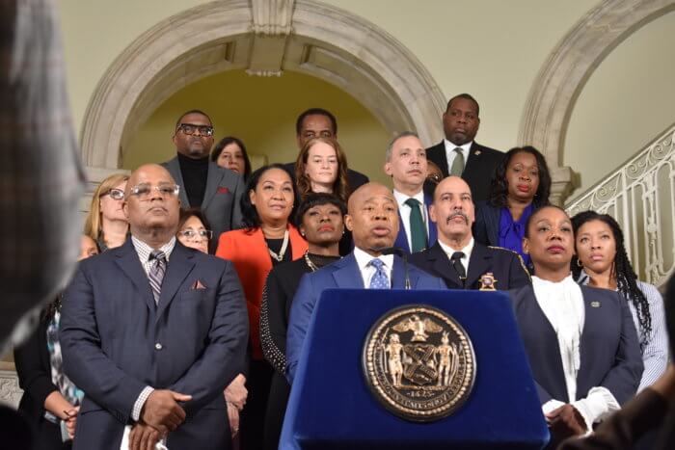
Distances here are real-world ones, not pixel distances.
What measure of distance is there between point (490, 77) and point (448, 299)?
24.1 feet

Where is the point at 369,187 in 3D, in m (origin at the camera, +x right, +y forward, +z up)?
(0.13, 4.54, 0.15)

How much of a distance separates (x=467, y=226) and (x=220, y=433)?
1.57 metres

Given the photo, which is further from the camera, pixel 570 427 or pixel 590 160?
pixel 590 160

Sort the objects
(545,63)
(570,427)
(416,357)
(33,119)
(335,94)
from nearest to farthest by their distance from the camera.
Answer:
1. (33,119)
2. (416,357)
3. (570,427)
4. (545,63)
5. (335,94)

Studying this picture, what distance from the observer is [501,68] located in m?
9.94

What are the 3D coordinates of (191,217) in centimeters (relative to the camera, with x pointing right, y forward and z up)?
(-69, 532, 4)

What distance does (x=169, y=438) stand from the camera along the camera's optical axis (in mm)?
3824

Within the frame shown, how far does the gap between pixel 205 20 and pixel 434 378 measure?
7526 millimetres

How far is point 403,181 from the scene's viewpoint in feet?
18.2

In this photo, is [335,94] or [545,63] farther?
[335,94]

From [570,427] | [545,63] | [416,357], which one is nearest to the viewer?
[416,357]

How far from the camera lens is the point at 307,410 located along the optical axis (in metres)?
2.67

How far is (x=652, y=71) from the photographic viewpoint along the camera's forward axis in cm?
1018

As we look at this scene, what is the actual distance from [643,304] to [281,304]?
170 centimetres

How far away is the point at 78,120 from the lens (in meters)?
9.56

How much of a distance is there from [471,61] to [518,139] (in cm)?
83

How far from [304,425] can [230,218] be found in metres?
3.36

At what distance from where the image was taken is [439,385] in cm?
273

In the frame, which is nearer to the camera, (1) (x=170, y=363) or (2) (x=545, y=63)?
(1) (x=170, y=363)

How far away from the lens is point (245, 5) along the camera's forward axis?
9.90 meters

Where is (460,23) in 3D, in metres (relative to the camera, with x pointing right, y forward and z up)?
(1.09, 10.05, 1.79)

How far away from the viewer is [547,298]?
450cm
